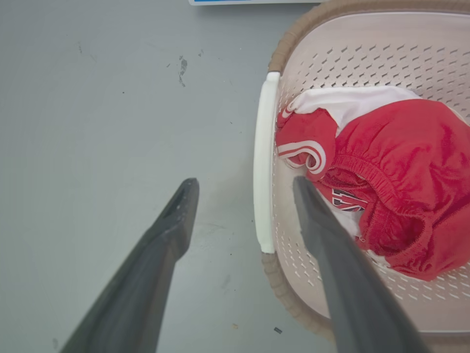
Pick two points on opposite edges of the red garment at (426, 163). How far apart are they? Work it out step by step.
Real size ~ 16.7 cm
Edges: (370, 249), (457, 117)
Apparent size = sqrt((457 - 370)**2 + (249 - 117)**2) = 158 px
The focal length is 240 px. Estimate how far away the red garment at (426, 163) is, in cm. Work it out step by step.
Depth = focal length * real size / apparent size = 240 * 16.7 / 158 = 25.4 cm
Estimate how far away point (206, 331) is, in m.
0.30
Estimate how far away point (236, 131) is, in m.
0.32
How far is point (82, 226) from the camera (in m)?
0.33
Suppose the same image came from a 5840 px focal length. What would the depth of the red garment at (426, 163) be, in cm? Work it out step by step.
Depth = focal length * real size / apparent size = 5840 * 16.7 / 158 = 617.3 cm
